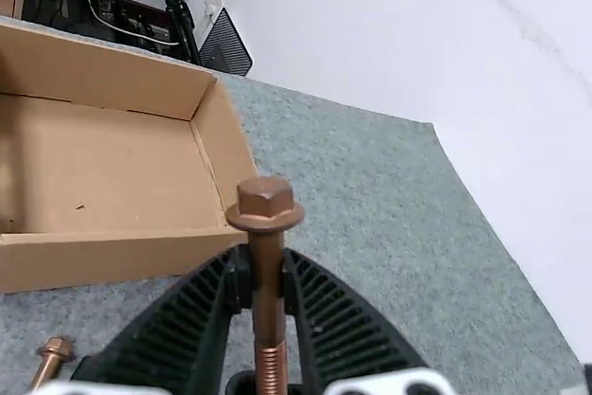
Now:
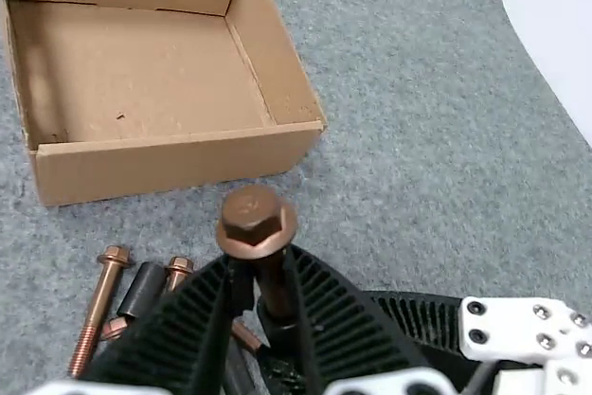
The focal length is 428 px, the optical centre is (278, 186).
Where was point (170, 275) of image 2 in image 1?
hidden
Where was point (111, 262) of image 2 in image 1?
[51, 355]
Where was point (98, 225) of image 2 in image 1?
[43, 315]
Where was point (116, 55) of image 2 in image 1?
[83, 149]
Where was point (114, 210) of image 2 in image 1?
[61, 300]
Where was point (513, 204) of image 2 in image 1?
[445, 308]
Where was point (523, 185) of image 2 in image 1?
[453, 290]
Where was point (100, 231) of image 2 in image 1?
[44, 321]
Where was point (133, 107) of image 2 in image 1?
[93, 199]
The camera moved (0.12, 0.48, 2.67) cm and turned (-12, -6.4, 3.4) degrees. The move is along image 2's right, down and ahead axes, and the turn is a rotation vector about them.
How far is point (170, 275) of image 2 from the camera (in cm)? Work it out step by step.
Match in image 1: hidden, so can't triangulate
Depth ~ 28.3 cm
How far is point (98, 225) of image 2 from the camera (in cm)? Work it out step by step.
Match in image 1: (43, 315)
Lens distortion: small
With the camera's turn undone = (43, 315) rotated by (12, 6.4, -3.4) degrees = (115, 229)
Shift in x = 115 - 98 = 17 px
Pixels from centre = 115 - 278 = -163 px
Depth = (focal length * move right - pixels from centre * move ahead) / shift = (428 * 0.12 - (-163) * 2.67) / 17 = (51.36 - (-435.21)) / 17 = 486.57 / 17 = 28.6 cm
